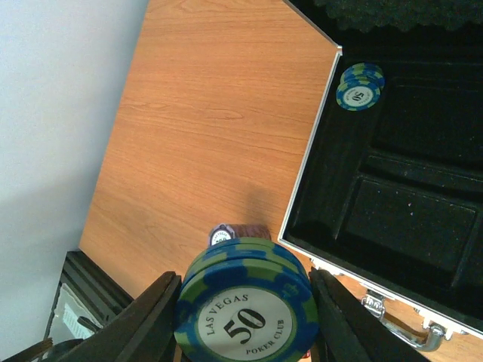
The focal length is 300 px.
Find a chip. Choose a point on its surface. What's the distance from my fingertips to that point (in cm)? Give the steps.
Where the fingertips would meet: at (245, 285), depth ~ 9.5 cm
Chip: at (244, 309), depth ~ 7.8 cm
Ahead = object depth - fingertip depth = 7.8 - 9.5 = -1.7 cm
Right of the fingertips ~ 0.0 cm
Down from the fingertips ~ 0.0 cm
Straight-line distance = sqrt(ahead**2 + right**2 + down**2) = sqrt((-1.7)**2 + 0.0**2 + 0.0**2) = 1.7 cm
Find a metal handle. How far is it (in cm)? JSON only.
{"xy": [428, 343], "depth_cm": 23.5}
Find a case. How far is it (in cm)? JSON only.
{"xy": [385, 211], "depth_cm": 27.6}
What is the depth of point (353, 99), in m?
0.291
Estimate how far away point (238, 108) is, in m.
0.407
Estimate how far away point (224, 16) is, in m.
0.448
